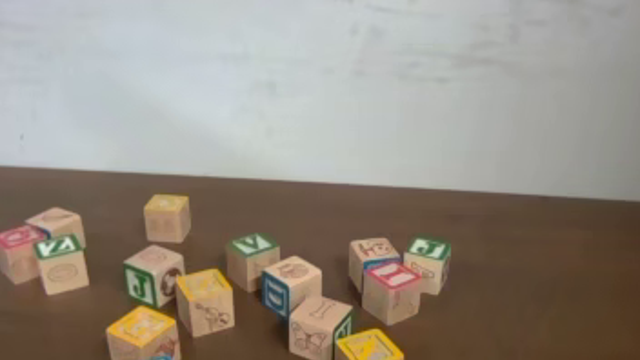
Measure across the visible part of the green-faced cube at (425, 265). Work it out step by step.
Real size ≈ 3.2 cm
Opposite edges: (404, 261), (447, 269)
Apparent size = √((447 - 404)² + (269 - 261)²) = 44 px
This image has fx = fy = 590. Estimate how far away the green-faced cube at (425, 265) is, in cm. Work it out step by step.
Distance = focal length × real size / apparent size = 590 × 3.2 / 44 = 42.9 cm
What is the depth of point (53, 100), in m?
0.597
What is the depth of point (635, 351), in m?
0.395
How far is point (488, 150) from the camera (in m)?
0.600
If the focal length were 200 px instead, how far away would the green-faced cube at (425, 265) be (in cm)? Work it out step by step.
Distance = focal length × real size / apparent size = 200 × 3.2 / 44 = 14.5 cm
